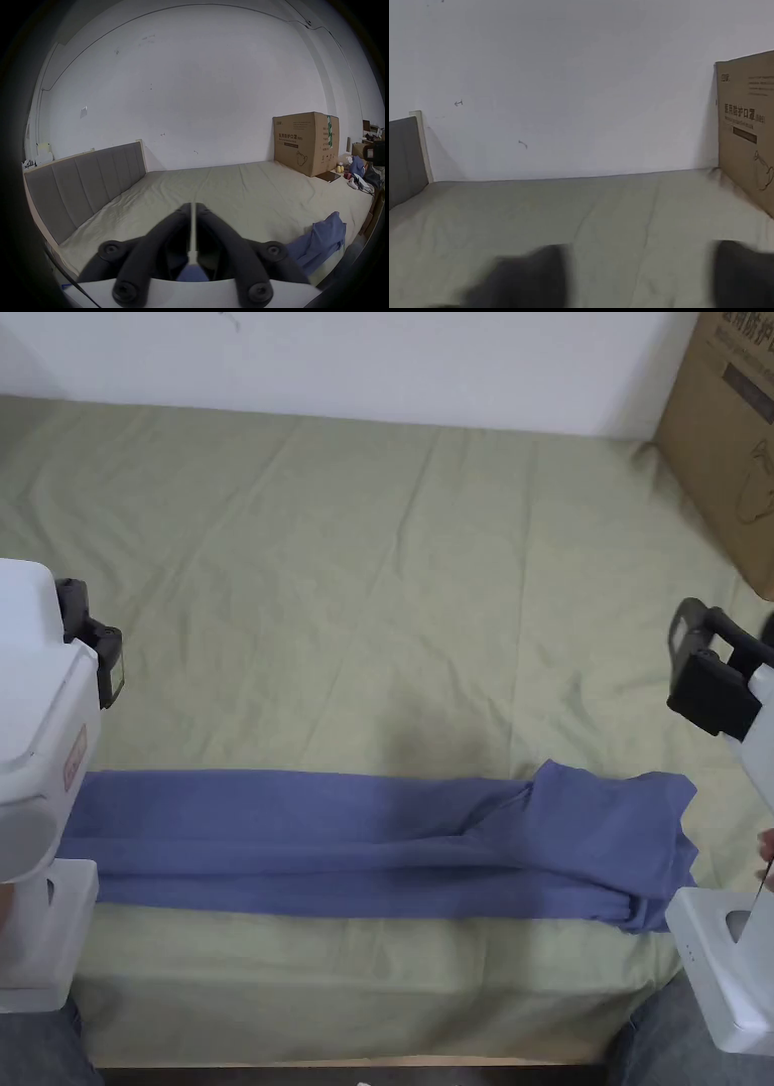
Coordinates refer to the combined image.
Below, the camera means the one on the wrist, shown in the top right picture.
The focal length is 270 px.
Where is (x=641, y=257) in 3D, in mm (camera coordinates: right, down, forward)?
(134, 248, 607)

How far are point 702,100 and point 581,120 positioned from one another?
559mm

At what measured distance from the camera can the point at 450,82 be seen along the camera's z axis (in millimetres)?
1268

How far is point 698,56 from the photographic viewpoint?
1.07m

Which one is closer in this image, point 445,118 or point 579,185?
point 579,185

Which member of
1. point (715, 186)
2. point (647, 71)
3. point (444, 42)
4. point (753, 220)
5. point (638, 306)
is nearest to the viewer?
point (638, 306)

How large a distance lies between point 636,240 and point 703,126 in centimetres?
71.6

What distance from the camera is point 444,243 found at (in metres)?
0.74

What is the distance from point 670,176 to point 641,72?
472mm

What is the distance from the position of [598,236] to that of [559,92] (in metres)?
0.70

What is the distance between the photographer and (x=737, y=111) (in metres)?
0.89

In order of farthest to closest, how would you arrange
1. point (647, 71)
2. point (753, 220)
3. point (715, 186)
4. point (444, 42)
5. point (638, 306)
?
1. point (444, 42)
2. point (647, 71)
3. point (715, 186)
4. point (753, 220)
5. point (638, 306)

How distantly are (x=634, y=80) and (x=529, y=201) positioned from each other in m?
0.67

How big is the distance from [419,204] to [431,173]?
37.2cm

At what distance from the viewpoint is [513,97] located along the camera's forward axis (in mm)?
1238

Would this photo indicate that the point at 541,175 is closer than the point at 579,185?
No

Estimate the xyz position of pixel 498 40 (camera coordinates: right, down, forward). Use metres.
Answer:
(-0.410, -0.516, 1.185)

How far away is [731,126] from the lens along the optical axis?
96.5 cm

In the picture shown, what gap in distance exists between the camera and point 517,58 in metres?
1.19

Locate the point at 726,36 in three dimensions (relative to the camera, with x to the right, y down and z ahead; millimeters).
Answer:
(640, -532, 1018)

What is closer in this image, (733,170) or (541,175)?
(733,170)

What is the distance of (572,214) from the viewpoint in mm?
884

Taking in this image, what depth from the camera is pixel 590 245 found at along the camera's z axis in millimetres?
693
